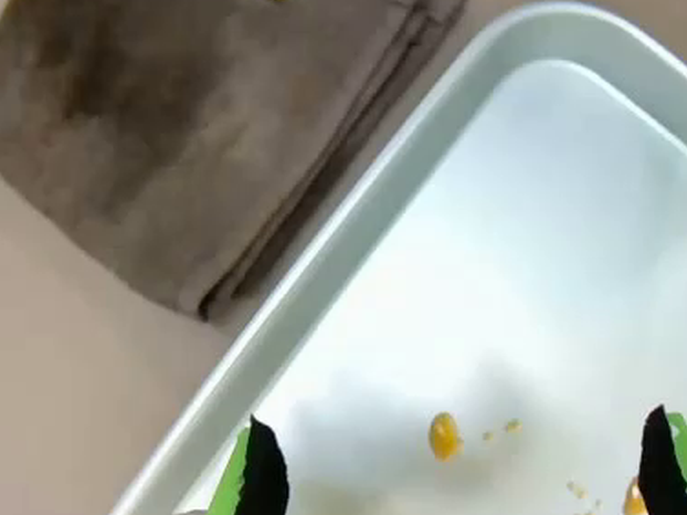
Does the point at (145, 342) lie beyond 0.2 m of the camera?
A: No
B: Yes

B

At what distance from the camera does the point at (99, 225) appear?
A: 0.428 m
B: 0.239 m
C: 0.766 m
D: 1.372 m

B

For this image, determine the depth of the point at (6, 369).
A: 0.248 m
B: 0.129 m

A

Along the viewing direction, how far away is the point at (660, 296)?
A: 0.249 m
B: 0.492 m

A

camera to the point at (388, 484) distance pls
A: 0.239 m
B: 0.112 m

A

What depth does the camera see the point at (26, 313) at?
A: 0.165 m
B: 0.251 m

B

